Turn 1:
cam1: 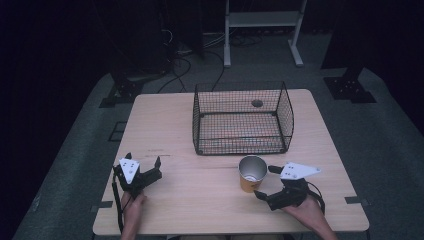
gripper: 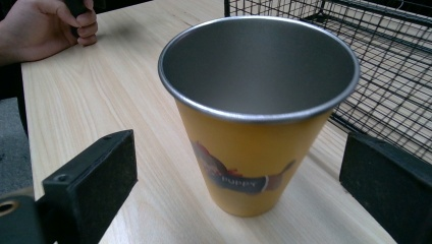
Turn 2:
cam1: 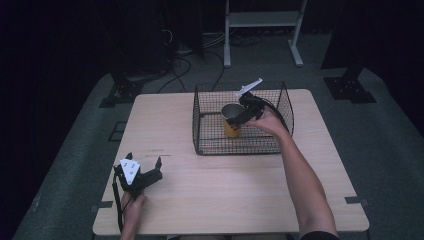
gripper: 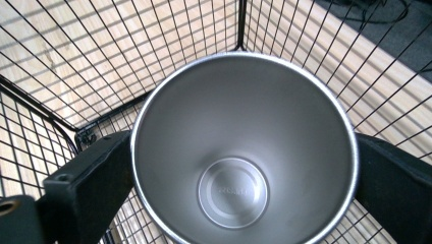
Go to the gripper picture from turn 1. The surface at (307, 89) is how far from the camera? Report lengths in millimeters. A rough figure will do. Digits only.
126
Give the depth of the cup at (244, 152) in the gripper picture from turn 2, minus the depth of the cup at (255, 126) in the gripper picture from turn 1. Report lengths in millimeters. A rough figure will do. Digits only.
37
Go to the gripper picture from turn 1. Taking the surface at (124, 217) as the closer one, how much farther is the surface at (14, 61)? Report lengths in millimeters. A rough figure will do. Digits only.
159
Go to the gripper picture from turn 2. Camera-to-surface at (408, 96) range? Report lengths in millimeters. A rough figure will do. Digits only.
223
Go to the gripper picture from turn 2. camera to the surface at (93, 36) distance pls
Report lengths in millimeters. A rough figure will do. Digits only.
289
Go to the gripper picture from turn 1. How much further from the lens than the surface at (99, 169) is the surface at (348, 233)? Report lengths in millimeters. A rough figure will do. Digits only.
81
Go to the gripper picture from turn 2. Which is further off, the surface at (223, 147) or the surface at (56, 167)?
surface at (56, 167)
